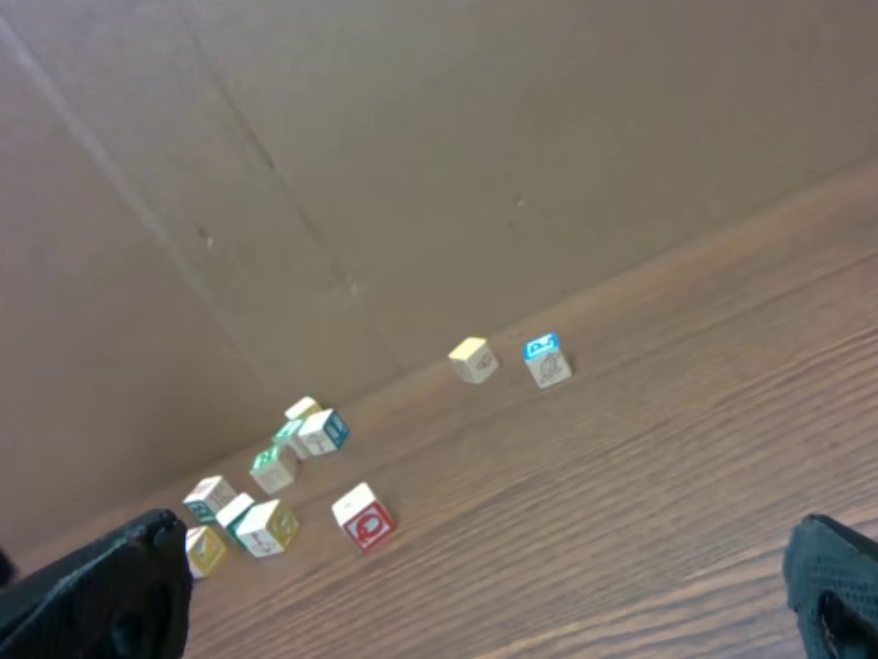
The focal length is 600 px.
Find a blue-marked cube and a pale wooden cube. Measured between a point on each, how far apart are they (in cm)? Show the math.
Blue-marked cube: at (323, 429), depth ≈ 57.0 cm
Pale wooden cube: at (270, 526), depth ≈ 46.8 cm
Offset in the image plane ≈ 5.9 cm
Depth offset = 57.0 − 46.8 = 10.2 cm
Distance = √(offset in the image plane² + depth offset²) = √(5.9² + 10.2²) = 11.8 cm
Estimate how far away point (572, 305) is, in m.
0.61
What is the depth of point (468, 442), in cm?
48.7
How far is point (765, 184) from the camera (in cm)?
59.8
